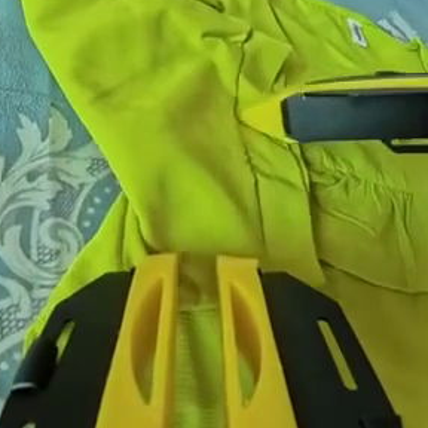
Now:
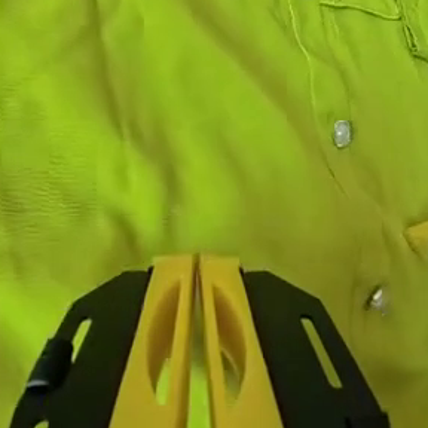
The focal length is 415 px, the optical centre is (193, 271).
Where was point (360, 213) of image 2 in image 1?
out of view
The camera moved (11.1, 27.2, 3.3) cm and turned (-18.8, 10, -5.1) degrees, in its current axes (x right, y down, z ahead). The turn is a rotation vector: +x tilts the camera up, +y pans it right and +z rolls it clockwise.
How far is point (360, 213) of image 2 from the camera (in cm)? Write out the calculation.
In image 1: out of view, so can't triangulate
Depth by eye ≈ 50.5 cm
